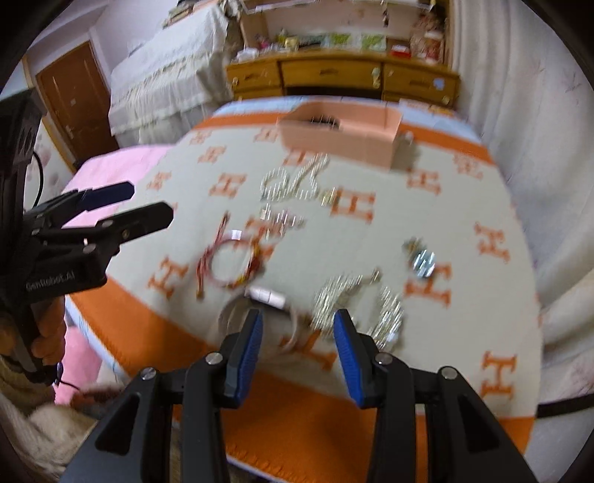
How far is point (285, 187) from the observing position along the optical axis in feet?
0.901

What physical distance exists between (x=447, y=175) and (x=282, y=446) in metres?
0.363

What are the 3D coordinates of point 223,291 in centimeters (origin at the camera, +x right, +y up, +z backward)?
(-7.1, -3.4, -20.5)

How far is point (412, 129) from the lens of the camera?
334mm

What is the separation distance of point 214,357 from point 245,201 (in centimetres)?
22.3

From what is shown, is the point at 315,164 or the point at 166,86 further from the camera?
the point at 166,86

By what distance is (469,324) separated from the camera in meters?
0.151

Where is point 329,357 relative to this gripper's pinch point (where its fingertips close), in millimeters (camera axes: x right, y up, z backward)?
(23, -41, -30)

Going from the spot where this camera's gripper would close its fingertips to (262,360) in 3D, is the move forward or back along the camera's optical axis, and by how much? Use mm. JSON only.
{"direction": "forward", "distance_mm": 36}

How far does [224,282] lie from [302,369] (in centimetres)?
10.9

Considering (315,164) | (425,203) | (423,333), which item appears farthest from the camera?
(315,164)

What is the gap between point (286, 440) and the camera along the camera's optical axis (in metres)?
0.126

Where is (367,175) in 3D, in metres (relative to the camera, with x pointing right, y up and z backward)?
(0.089, 0.102, -0.269)

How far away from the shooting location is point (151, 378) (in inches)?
2.41

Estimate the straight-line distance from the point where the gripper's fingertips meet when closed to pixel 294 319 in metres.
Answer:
0.053

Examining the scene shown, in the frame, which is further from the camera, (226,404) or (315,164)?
(315,164)

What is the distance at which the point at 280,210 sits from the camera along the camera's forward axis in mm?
253

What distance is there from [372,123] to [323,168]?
155mm

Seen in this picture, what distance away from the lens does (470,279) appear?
17.3cm

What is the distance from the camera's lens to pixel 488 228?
0.656 ft

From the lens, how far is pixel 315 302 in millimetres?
187

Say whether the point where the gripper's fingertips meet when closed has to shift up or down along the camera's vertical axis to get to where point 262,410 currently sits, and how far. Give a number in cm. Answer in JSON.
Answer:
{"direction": "down", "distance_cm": 8.0}

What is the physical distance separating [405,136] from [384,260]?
0.662ft

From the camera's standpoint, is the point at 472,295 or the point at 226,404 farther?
the point at 472,295

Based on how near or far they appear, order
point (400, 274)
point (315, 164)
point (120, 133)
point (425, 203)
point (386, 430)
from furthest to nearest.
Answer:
1. point (120, 133)
2. point (315, 164)
3. point (425, 203)
4. point (400, 274)
5. point (386, 430)

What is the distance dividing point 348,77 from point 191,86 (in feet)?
2.950

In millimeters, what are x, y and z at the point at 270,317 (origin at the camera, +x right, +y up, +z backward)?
(-23, -51, -185)
